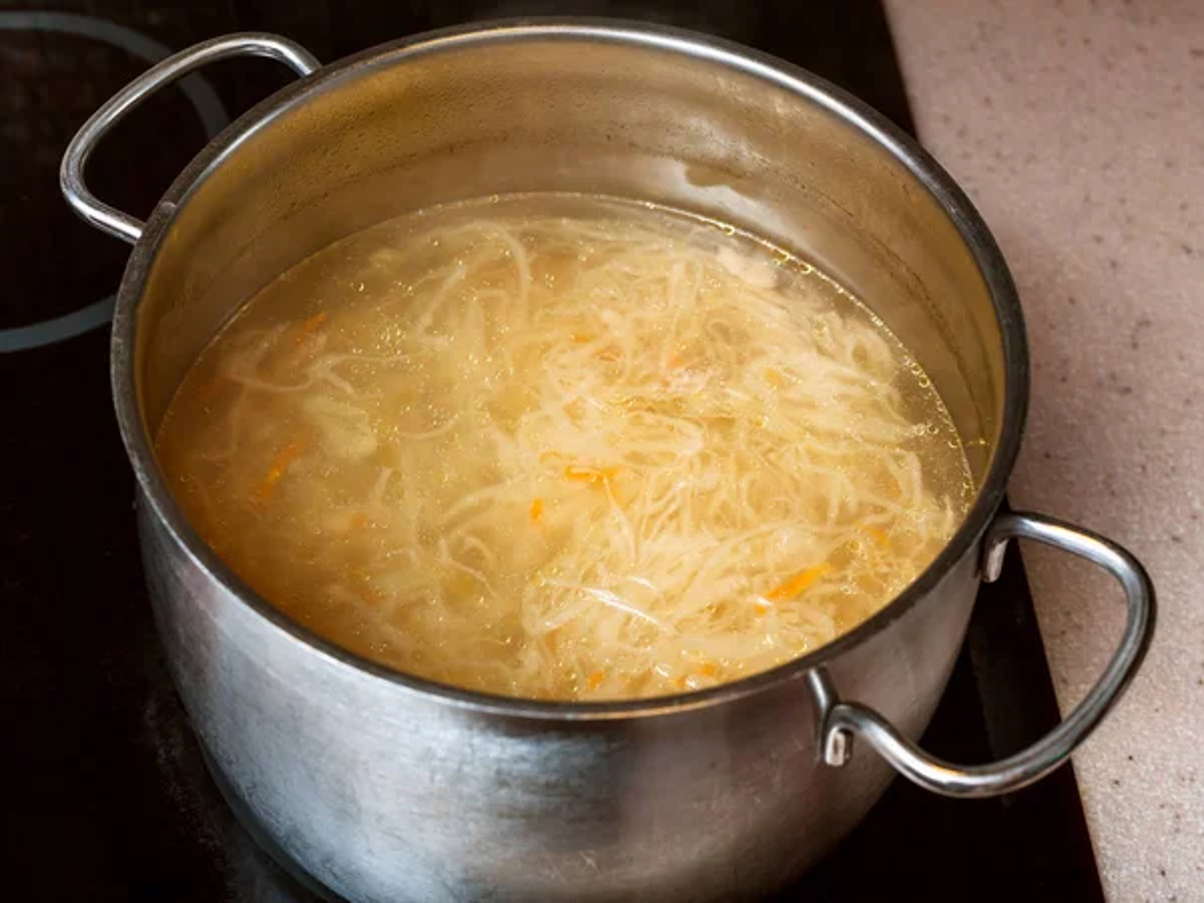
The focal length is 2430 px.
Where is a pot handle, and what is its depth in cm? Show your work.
Pixel: (1046, 745)
Edge pixels: (833, 765), (1142, 572)
Apparent size = √((1142 - 833)² + (765 - 572)²) = 364 px
Actual size ≈ 8.6 cm
Distance from the camera = focal length × actual size / apparent size = 2430 × 8.6 / 364 = 57.4 cm
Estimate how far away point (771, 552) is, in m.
0.70
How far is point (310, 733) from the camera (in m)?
0.59
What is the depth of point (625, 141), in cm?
78.0
